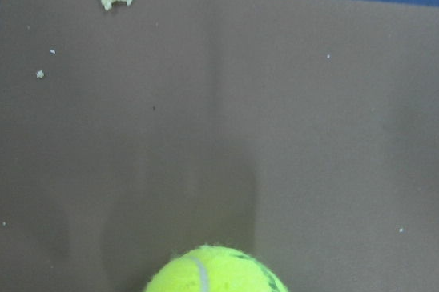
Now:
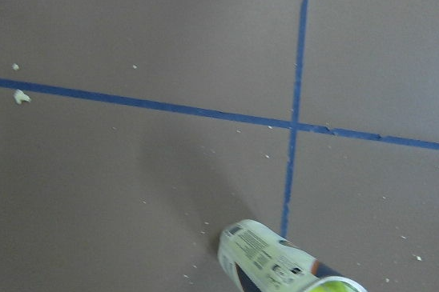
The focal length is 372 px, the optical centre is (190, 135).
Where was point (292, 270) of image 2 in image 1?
out of view
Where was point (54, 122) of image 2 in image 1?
[187, 49]
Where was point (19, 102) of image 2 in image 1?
[108, 5]
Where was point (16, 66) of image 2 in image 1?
out of view
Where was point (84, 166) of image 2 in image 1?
[259, 148]
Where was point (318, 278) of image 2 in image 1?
out of view
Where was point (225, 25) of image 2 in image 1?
out of view
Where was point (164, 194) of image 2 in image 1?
out of view
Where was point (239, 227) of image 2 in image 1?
out of view
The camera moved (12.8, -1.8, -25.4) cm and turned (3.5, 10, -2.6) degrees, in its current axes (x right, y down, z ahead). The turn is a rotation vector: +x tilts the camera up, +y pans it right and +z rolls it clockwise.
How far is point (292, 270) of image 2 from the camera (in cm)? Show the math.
Same point in image 1: out of view, so can't triangulate
Depth: about 30.0 cm
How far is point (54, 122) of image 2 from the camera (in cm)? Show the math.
Same point in image 1: (187, 49)
Lens distortion: small
Corrected for the turn = (187, 49) rotated by (-3.5, -10, 2.6) degrees = (125, 70)
Disparity in x = 125 - 54 = 71 px
Pixels from centre = 125 - 190 = -65 px
Depth = (focal length * move right - pixels from centre * move ahead) / disparity = (372 * 12.8 - (-65) * (-25.4)) / 71 = (4761.6 - 1651) / 71 = 3110.6 / 71 = 43.8 cm
